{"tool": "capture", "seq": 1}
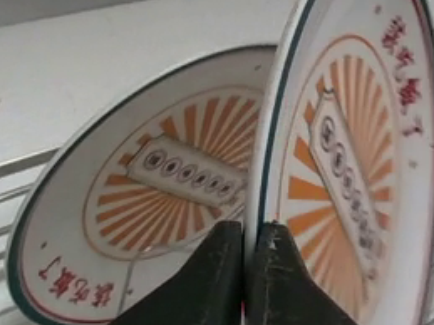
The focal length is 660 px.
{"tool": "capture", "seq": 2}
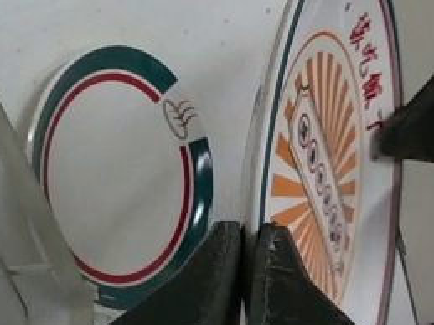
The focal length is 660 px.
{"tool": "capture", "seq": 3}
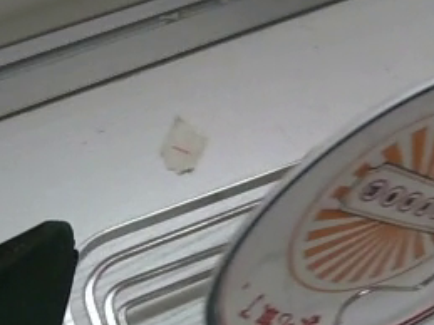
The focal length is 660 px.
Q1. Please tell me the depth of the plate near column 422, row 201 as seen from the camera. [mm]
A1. 237

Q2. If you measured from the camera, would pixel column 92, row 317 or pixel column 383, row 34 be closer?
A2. pixel column 92, row 317

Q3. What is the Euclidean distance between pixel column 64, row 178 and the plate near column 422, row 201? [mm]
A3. 190

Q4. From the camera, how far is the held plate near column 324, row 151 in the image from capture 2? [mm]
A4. 213

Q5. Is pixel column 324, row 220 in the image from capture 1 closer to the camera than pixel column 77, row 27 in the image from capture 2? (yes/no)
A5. yes

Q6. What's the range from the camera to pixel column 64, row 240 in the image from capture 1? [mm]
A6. 292

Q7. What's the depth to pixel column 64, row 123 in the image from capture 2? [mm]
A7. 424

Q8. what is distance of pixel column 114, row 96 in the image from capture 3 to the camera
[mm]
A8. 369

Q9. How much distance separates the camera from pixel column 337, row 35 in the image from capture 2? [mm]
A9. 212

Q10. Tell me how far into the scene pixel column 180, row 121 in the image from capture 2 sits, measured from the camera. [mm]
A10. 510

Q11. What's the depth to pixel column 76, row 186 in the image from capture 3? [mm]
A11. 347

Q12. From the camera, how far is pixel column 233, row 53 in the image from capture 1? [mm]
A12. 266

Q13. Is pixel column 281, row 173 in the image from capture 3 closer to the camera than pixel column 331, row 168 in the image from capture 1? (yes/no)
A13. no

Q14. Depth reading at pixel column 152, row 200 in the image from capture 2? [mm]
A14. 486

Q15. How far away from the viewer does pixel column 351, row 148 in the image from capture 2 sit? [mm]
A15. 239

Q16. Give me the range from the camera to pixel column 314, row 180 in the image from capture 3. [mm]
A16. 202

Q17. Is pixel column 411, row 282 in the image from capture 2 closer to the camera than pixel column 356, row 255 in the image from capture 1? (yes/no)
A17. no

